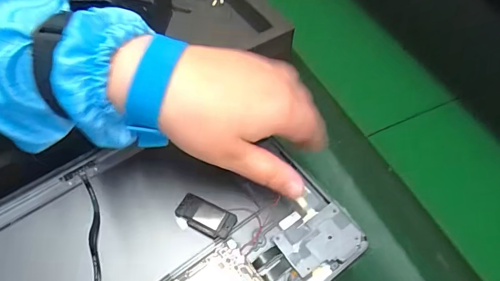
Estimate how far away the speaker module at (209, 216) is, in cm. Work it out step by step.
Endpoints: (179, 204), (231, 230)
Real size ≈ 3.9 cm
Size in pixels = √((231 − 179)² + (230 − 204)²) = 58 px
Focal length ≈ 380 px
Depth = focal length × real size / size in pixels = 380 × 3.9 / 58 = 25.6 cm
